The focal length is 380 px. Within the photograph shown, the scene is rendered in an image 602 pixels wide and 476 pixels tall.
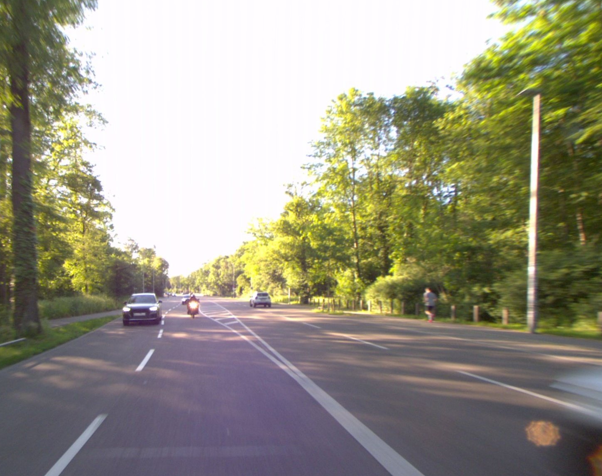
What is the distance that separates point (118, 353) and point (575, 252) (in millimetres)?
18634

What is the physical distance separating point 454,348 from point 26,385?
1115 centimetres

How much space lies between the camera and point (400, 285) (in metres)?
27.1

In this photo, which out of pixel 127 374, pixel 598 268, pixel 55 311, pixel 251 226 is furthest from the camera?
pixel 251 226

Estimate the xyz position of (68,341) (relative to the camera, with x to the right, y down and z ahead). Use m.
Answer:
(-8.04, 3.48, 11.36)

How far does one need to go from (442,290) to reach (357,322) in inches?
274

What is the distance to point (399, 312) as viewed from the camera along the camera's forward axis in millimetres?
27649

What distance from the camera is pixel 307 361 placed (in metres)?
9.14

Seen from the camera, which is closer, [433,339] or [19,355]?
[19,355]

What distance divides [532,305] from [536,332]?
102 centimetres

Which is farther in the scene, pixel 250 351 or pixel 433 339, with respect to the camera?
pixel 433 339

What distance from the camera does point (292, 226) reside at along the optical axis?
46921 mm

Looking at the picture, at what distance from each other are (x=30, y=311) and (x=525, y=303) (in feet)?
61.0

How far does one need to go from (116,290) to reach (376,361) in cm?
3969

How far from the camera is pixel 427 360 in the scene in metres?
9.86

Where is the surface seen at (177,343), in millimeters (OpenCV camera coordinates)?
(-4147, 3512, 11912)

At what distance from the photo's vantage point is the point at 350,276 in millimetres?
38065

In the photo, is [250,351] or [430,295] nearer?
[250,351]

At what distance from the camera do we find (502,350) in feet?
38.6

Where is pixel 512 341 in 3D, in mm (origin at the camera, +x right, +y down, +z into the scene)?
(6644, 3491, 13992)

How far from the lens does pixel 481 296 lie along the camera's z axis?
19.7 meters

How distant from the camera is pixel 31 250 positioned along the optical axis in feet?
33.8

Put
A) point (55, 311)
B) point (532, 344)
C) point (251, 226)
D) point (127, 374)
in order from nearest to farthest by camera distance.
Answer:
point (127, 374) < point (532, 344) < point (55, 311) < point (251, 226)
